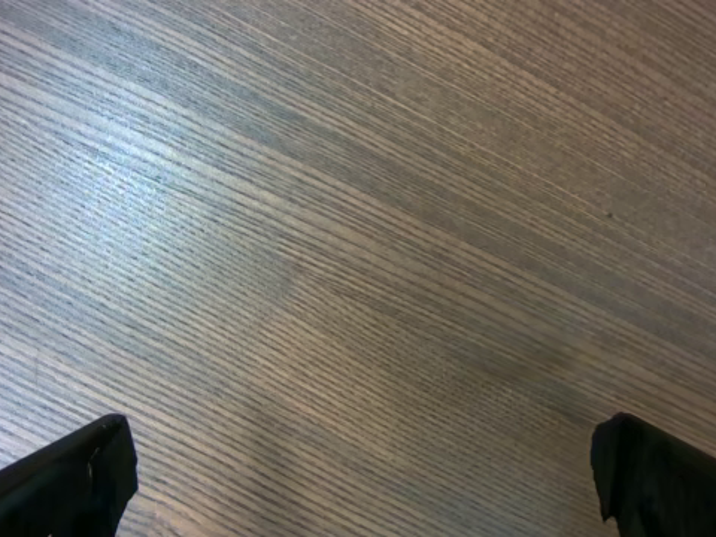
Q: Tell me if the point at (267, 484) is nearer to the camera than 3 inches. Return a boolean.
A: false
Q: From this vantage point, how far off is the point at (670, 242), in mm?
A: 184
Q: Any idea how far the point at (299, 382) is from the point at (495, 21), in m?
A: 0.150
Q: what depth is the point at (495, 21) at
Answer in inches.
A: 7.1
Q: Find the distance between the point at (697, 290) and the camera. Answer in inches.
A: 7.3
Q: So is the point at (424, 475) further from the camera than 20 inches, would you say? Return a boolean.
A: false
